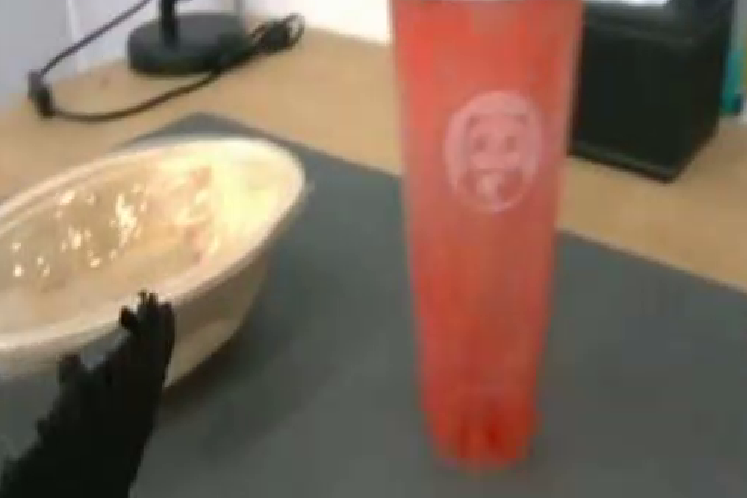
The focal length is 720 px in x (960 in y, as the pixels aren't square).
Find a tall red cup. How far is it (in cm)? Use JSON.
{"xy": [484, 242], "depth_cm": 28.8}
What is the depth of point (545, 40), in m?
0.255
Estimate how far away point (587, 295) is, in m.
0.440
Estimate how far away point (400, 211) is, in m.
0.520
